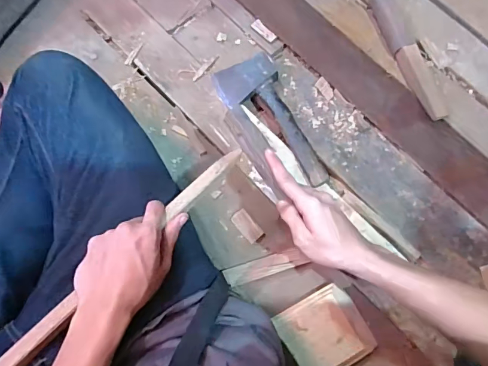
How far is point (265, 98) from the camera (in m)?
0.663
